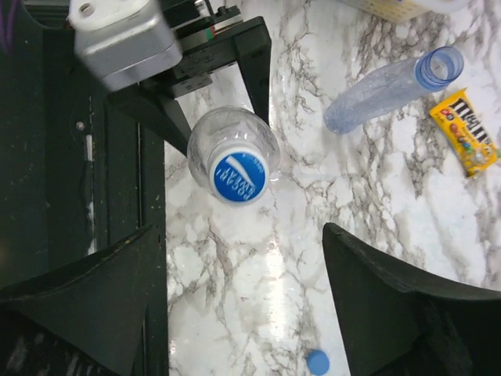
Input: Reading the image from its right edge, does the blue-topped cap near 237,164 come later than the blue cap near 317,360?
Output: yes
Input: If you trim the photo inward from its left edge, which gets cut off first, the blue-topped cap near 237,164 or the blue cap near 317,360?
Output: the blue-topped cap
